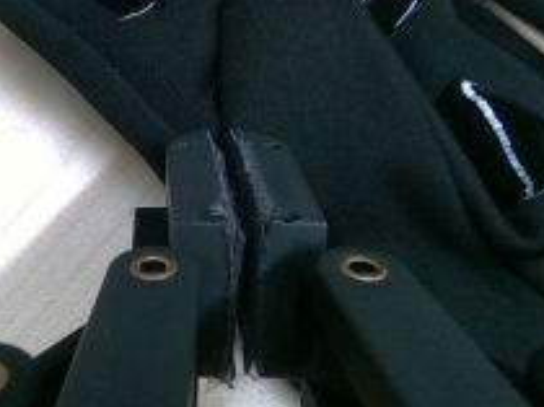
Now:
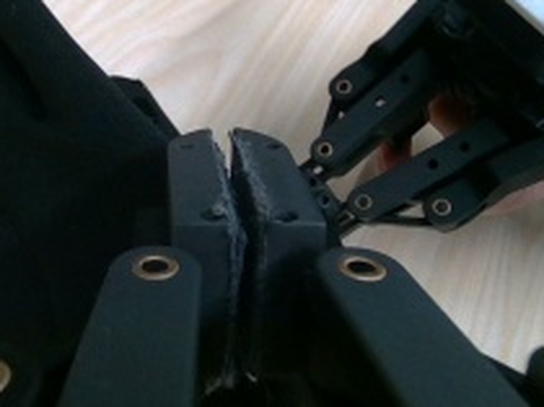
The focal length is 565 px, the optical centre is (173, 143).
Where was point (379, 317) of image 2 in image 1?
on the gripper
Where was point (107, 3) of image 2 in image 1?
out of view
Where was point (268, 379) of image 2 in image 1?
moved
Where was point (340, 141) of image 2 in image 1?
moved
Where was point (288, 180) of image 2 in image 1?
on the gripper
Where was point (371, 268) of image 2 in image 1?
on the gripper
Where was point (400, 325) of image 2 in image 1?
on the gripper
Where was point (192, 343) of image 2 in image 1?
on the gripper
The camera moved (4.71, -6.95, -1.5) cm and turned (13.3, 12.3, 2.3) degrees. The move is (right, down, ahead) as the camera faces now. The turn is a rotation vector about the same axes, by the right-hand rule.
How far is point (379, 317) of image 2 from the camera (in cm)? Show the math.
Match in image 1: it moves with the camera, so can't triangulate
Estimated depth ≈ 6.3 cm
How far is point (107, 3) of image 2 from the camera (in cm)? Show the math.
Match in image 1: out of view, so can't triangulate
Estimated depth ≈ 27.3 cm
